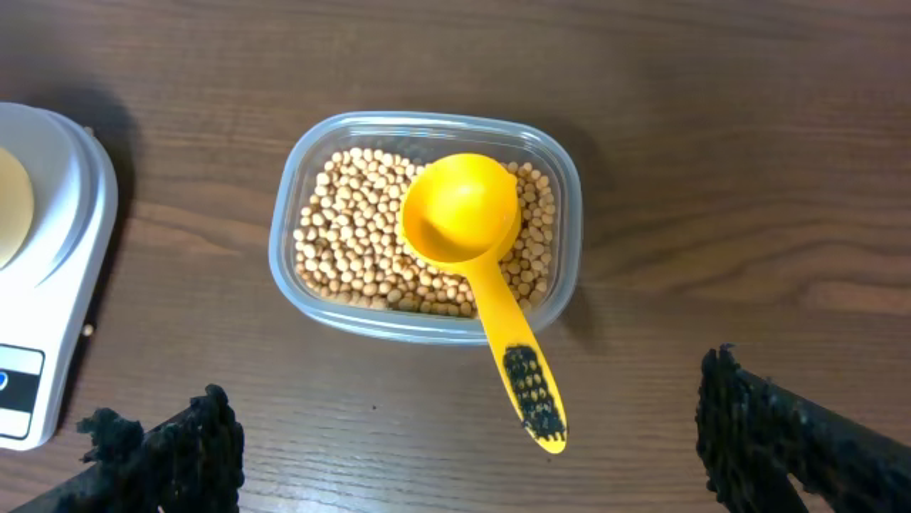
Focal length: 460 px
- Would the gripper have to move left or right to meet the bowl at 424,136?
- left
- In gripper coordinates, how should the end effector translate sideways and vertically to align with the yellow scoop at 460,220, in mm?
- 4 mm right, 21 mm down
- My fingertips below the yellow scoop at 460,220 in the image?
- yes
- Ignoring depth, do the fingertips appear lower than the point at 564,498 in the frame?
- no
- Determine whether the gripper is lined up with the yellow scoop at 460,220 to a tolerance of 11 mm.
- no
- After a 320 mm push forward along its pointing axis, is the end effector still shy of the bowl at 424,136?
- no
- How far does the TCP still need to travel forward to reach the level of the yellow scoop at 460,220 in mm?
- around 176 mm
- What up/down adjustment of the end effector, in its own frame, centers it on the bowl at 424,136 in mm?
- 24 mm up
